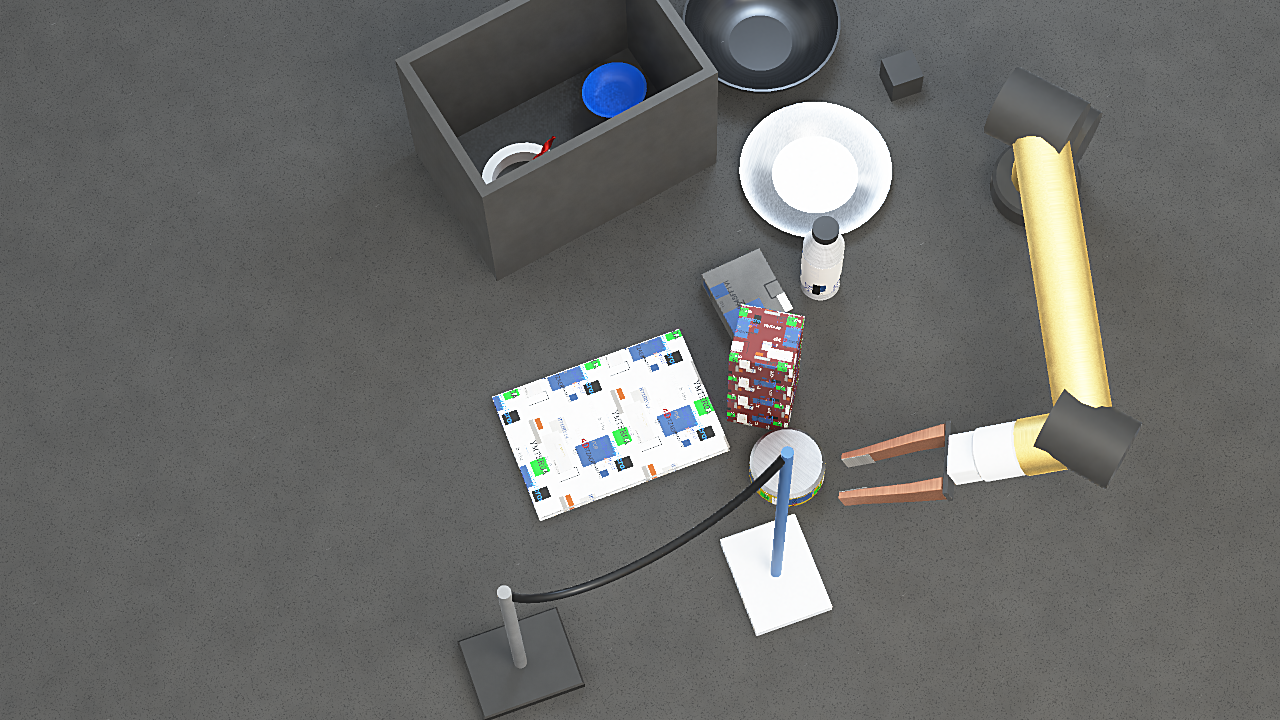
What depth does the camera see the box at (764, 367) at?
About 8.8 feet.
Give me the range from the camera to the block at (901, 75).
About 9.7 feet.
From where this photo was taken, how far away is the bowl at (613, 89)?
About 9.7 feet.
What depth does the camera see the spot at pixel (779, 565) at?
About 8.9 feet.
Please report the distance between the lens and the spot at pixel (1261, 84).
About 9.8 feet.
need distance the block at (901, 75) to the spot at pixel (657, 53)
About 1.0 feet.
Does the gap between the lens and the spot at pixel (613, 59) exceed 5 feet? (Y/N)
Y.
